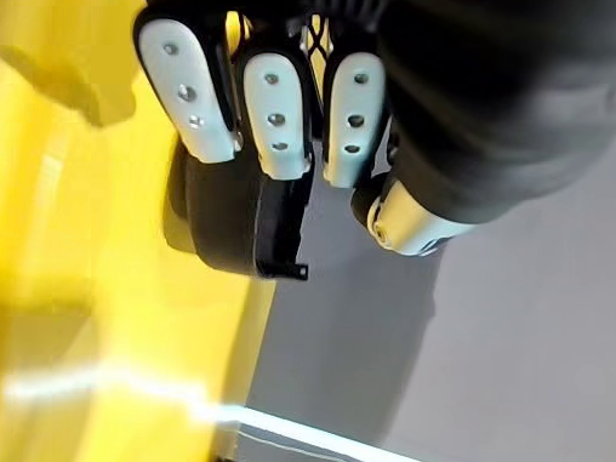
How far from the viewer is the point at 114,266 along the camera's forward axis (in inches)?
6.65

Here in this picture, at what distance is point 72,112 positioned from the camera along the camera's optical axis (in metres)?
0.126

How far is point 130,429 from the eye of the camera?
0.226 m

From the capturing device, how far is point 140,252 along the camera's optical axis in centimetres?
18.4

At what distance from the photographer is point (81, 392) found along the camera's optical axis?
170 millimetres

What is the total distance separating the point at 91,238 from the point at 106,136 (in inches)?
1.57

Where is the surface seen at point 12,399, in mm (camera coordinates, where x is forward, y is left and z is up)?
(132, 100, -57)

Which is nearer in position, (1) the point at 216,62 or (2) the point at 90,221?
(1) the point at 216,62

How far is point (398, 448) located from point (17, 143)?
2.961 feet

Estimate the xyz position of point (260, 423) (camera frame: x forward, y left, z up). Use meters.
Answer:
(0.828, 0.105, -0.429)

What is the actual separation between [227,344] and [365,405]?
544mm

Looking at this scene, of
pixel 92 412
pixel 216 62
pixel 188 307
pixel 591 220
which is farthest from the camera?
pixel 591 220

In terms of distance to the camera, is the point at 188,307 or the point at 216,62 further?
the point at 188,307

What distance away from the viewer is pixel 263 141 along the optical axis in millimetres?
94

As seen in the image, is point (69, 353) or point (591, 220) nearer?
point (69, 353)

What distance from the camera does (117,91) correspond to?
142 mm

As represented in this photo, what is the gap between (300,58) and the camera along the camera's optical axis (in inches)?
3.01

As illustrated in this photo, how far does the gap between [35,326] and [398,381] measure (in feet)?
2.564

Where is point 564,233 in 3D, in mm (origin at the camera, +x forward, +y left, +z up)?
(744, -546, -5)

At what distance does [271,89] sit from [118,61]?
89 mm

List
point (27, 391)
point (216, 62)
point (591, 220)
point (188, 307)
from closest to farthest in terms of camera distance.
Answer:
1. point (216, 62)
2. point (27, 391)
3. point (188, 307)
4. point (591, 220)

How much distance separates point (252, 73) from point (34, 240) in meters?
0.097

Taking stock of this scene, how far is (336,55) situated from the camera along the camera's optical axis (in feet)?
0.235
